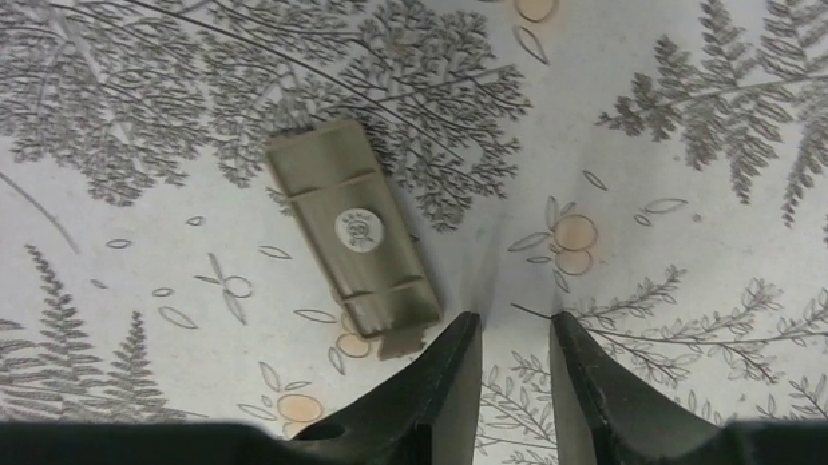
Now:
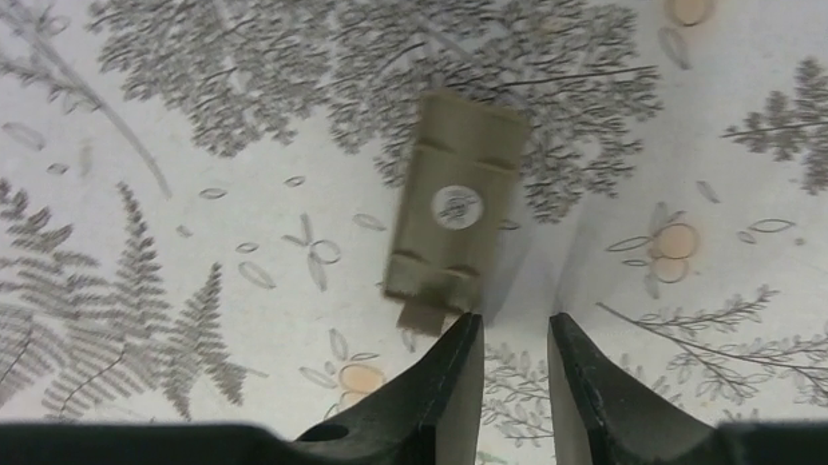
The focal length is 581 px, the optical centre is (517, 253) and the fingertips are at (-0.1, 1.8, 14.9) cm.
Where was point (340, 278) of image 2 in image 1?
[257, 310]
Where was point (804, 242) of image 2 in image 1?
[701, 218]
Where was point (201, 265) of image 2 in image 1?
[121, 315]
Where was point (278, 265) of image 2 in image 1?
[196, 305]
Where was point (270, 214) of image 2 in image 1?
[178, 256]
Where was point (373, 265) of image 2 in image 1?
[287, 293]
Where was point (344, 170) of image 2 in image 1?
[240, 204]
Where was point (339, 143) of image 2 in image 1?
[229, 179]
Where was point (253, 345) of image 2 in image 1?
[188, 387]
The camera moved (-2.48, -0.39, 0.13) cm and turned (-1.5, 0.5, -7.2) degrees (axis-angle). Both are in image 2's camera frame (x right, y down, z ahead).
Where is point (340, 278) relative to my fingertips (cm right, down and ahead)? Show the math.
In image 1: (257, 310)
Lens distortion: small
Without the rotation = (257, 310) rotated by (1.5, -0.5, 7.2) degrees = (247, 262)
Shift in x = 247 - 340 = -93 px
Pixels from centre = 247 - 517 = -270 px
Depth = (focal length * move right - pixels from centre * move ahead) / shift = (581 * (-2.48) - (-270) * 0.13) / (-93) = (-1440.88 - (-35.1)) / (-93) = -1405.78 / (-93) = 15.1 cm
Right of the camera = (x - centre x) * depth / focal length = (340 - 517) * 15.1 / 581 = -4.6 cm
Down from the camera = (y - centre y) * depth / focal length = (278 - 253) * 15.1 / 581 = 0.6 cm
From the fingertips = (right, down, depth) - fingertips = (-4.6, 0.6, 15.1) - (-0.1, 1.8, 14.9) = (-4.5, -1.2, 0.2) cm
Between the fingers? maybe
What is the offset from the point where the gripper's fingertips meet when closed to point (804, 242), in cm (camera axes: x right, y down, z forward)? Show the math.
In image 1: (701, 218)
Lens distortion: small
Without the rotation = (701, 218) rotated by (1.5, -0.5, 7.2) degrees = (700, 226)
Shift in x = 700 - 804 = -104 px
Pixels from centre = 700 - 517 = 183 px
Depth = (focal length * move right - pixels from centre * move ahead) / shift = (581 * (-2.48) - 183 * 0.13) / (-104) = (-1440.88 - 23.79) / (-104) = -1464.67 / (-104) = 14.1 cm
Right of the camera = (x - centre x) * depth / focal length = (804 - 517) * 14.1 / 581 = 7.0 cm
Down from the camera = (y - centre y) * depth / focal length = (242 - 253) * 14.1 / 581 = -0.3 cm
From the fingertips = (right, down, depth) - fingertips = (7.0, -0.3, 14.1) - (-0.1, 1.8, 14.9) = (7.1, -2.1, -0.8) cm
Between the fingers? no
